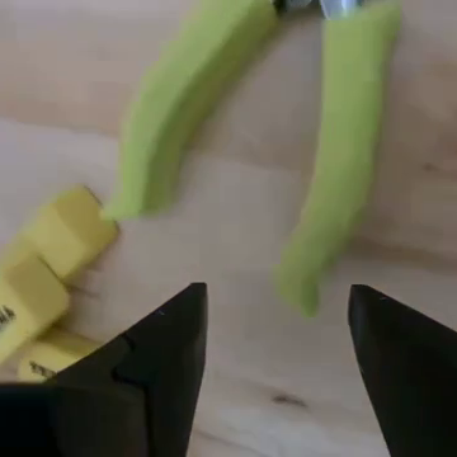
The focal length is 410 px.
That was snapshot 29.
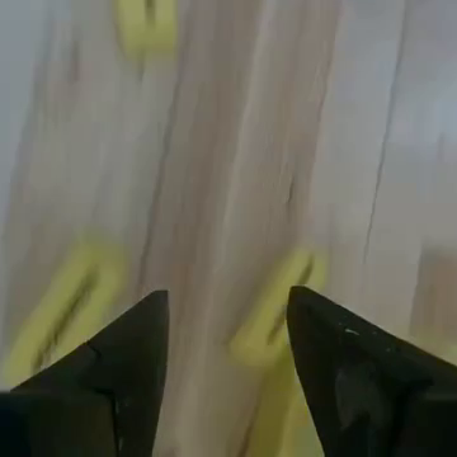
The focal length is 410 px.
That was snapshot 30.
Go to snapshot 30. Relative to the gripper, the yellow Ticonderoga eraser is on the left.
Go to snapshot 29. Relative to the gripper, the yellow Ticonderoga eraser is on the left.
